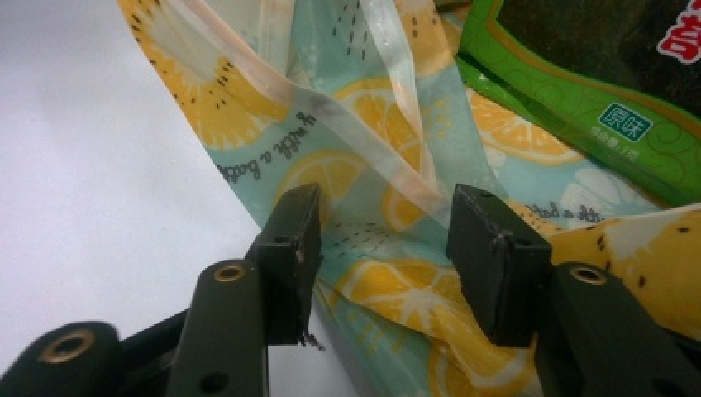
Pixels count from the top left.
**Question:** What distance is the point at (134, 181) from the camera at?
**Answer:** 13.1cm

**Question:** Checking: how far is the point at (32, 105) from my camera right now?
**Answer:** 15.0cm

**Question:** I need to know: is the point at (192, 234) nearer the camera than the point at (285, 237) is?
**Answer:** No

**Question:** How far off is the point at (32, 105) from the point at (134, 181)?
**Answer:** 6.7cm

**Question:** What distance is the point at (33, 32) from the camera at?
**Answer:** 17.5cm

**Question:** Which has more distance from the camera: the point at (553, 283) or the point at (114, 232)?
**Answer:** The point at (114, 232)

